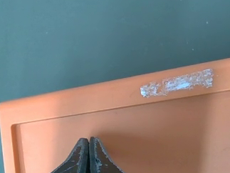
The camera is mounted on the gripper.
please estimate depth for point column 216, row 134
a. 13.3 cm
b. 29.0 cm
c. 42.9 cm
d. 19.6 cm
a. 13.3 cm
Camera distance of point column 31, row 75?
a. 17.7 cm
b. 5.1 cm
c. 32.8 cm
d. 9.5 cm
c. 32.8 cm
From where this photo was taken, how far away is point column 200, row 51?
a. 28.1 cm
b. 13.1 cm
a. 28.1 cm
Which one is less deep in the scene, point column 145, row 43 or point column 27, row 149?
a. point column 145, row 43
b. point column 27, row 149
b. point column 27, row 149
